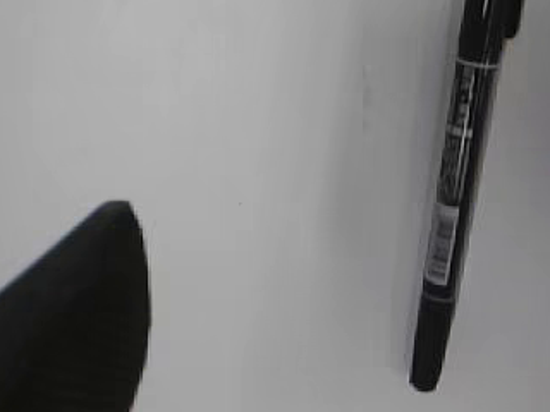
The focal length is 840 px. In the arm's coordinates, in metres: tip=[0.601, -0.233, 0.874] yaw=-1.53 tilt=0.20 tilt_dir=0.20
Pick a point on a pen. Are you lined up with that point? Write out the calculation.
Pen: at (490, 18)
Where the gripper would land: (363, 105)
Gap right in the image ≈ 0.030 m
Gap up in the image ≈ 0.023 m
Image right, in the arm's axes = (cos(yaw), sin(yaw)) = (cos(-1.53), sin(-1.53)) = (0.041, -0.999)
Image up, in the arm's axes = (-sin(yaw), cos(yaw)) = (0.999, 0.041)
Move = gap right × image right + gap up × image up = 0.030 × (0.041, -0.999) + 0.023 × (0.999, 0.041) = (0.024, -0.029) m
Goal = tip + move = (0.601, -0.233) + (0.024, -0.029) = (0.625, -0.262) m
Length of the move = √(0.024² + (-0.029)²) = 0.038 m
Lined up (within 0.02 m)? 0.038 ≥ 0.02, so no
